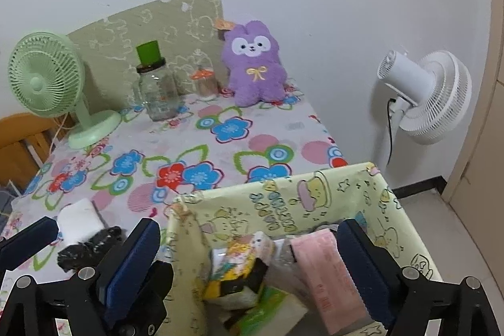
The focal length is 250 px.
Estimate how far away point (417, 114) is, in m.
0.560
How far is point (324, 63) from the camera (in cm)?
67.3
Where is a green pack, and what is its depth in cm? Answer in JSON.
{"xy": [270, 317], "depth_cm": 14.9}
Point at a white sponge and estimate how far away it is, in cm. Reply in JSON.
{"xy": [79, 219], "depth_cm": 31.3}
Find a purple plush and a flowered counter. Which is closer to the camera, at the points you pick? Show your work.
Purple plush: pixel (256, 61), depth ≈ 53.5 cm
Flowered counter: pixel (210, 137), depth ≈ 48.5 cm
Depths: 48.5 < 53.5
Answer: flowered counter
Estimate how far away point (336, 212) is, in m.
0.246
